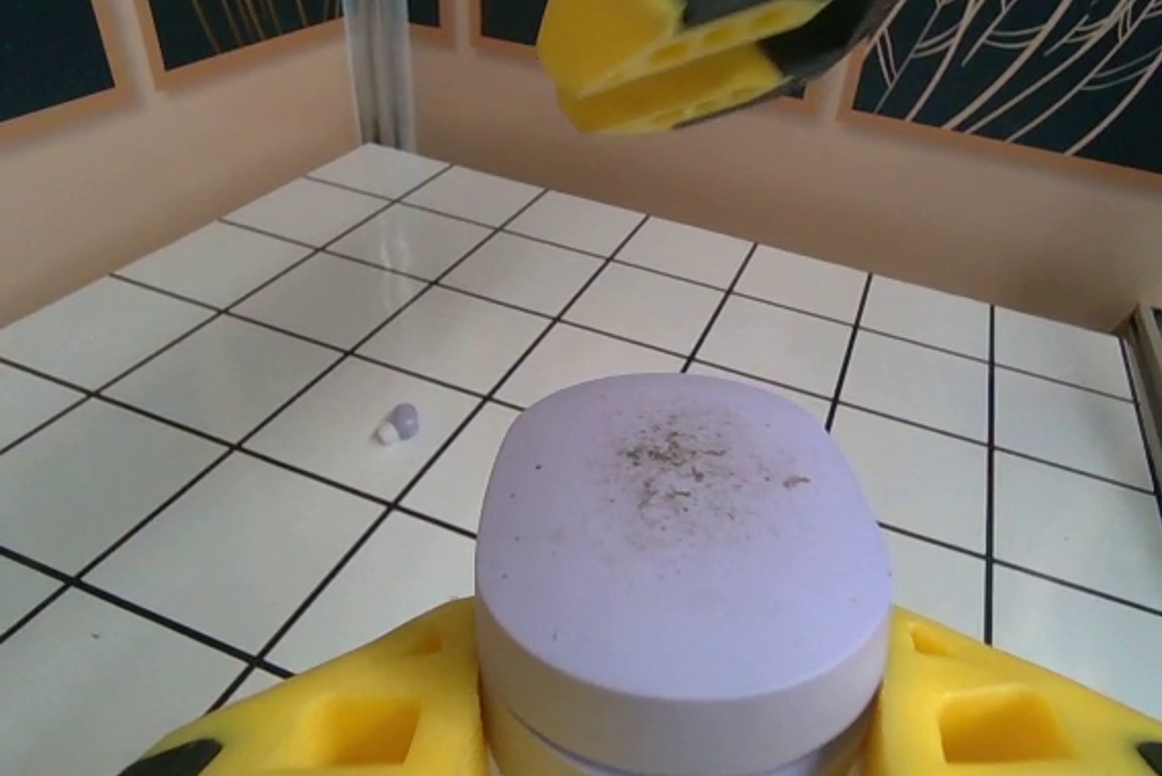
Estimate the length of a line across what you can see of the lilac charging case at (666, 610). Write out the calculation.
Physical span ≈ 3.5 cm
Edge pixels: (475, 610), (890, 610)
Span in the image = 890 − 475 = 415 px
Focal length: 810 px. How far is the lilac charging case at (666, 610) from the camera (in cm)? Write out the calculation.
Distance = focal length × physical span / span in the image = 810 × 3.5 / 415 = 6.8 cm
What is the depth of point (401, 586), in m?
0.377
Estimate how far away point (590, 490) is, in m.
0.078
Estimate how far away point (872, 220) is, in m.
0.724
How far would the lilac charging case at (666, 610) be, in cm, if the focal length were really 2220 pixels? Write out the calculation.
Distance = focal length × physical span / span in the image = 2220 × 3.5 / 415 = 18.7 cm
